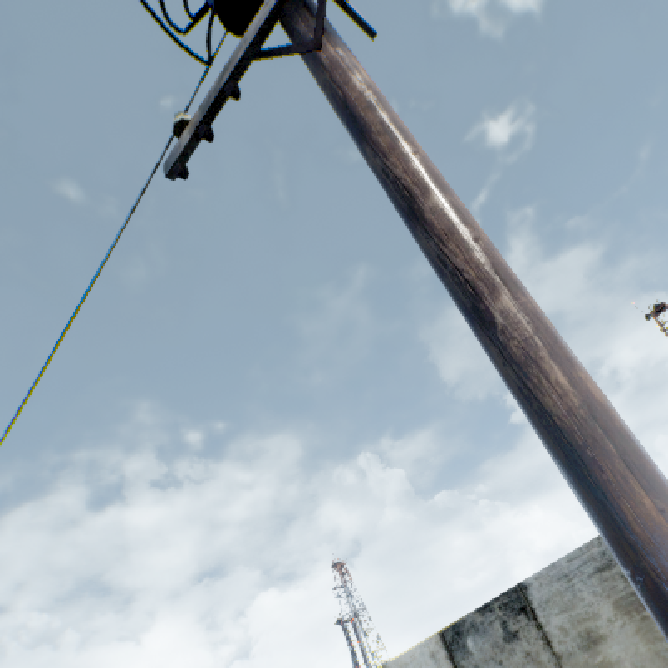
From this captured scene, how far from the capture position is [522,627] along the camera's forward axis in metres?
5.29

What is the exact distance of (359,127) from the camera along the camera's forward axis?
7.42 ft

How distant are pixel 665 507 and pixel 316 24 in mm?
2560

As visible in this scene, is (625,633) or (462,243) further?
(625,633)

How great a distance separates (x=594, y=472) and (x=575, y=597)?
4858mm

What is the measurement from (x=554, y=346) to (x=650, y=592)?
661mm

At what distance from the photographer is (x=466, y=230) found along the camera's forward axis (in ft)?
5.74

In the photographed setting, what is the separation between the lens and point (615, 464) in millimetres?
1178

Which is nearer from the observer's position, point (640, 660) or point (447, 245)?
point (447, 245)

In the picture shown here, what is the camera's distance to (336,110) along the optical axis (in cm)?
247

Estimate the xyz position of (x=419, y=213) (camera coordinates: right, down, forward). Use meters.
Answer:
(0.31, -0.41, 1.88)

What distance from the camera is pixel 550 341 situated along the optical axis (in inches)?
56.2

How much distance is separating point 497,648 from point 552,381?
5457mm

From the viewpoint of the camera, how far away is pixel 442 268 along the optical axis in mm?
1752

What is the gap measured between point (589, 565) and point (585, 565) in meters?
0.04

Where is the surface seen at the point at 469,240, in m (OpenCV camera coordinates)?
(0.45, -0.30, 1.72)

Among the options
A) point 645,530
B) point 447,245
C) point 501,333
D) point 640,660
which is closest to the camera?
point 645,530

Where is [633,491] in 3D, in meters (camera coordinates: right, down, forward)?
(0.71, 0.37, 1.13)

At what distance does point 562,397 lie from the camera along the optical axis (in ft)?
4.33

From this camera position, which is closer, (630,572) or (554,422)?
(630,572)

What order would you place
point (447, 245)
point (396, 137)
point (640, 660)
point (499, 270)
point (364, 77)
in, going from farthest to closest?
point (640, 660) > point (364, 77) > point (396, 137) > point (447, 245) > point (499, 270)

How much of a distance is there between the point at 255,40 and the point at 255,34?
0.03m

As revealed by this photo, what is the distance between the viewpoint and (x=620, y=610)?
15.2ft
